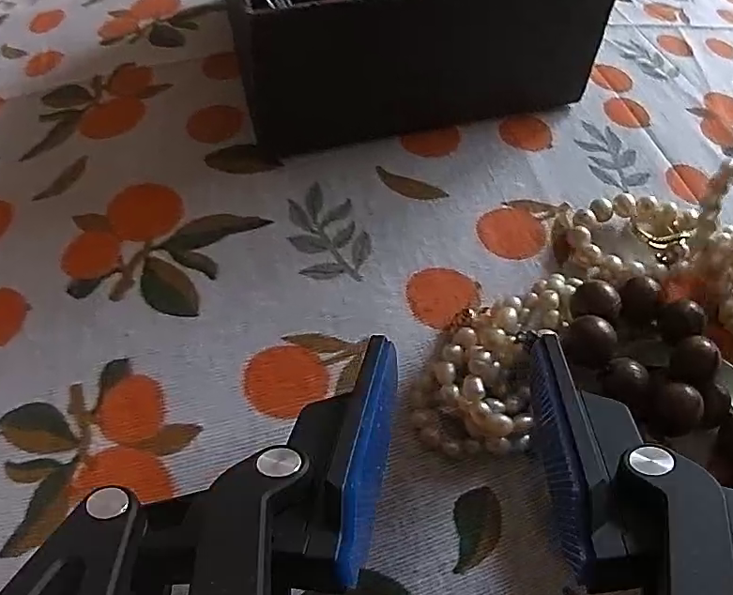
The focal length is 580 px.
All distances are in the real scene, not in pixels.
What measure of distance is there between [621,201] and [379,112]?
85mm

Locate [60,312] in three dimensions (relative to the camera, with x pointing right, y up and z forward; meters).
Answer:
(-0.092, -0.008, 0.156)

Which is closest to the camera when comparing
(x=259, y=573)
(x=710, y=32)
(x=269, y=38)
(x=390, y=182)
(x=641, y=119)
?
(x=259, y=573)

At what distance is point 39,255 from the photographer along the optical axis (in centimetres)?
16.6

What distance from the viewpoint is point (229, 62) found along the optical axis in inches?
8.70

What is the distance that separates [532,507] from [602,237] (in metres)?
0.086

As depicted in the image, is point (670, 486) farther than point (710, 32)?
No

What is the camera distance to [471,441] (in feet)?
0.450

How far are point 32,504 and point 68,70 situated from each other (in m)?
0.183

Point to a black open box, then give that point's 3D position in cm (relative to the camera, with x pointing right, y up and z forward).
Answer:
[427,58], at (1.8, 7.5, 17.0)

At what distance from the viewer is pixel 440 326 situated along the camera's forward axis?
6.19 inches

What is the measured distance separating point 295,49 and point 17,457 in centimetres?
13.8

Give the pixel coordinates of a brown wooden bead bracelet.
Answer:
[662,357]

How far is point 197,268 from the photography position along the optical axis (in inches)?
6.53

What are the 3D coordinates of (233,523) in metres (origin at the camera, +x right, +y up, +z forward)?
(-0.019, -0.031, 0.073)

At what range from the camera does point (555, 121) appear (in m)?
0.206

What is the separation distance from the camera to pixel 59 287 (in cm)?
16.0

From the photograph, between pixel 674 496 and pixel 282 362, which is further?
pixel 282 362

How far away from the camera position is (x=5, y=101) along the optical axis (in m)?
0.208
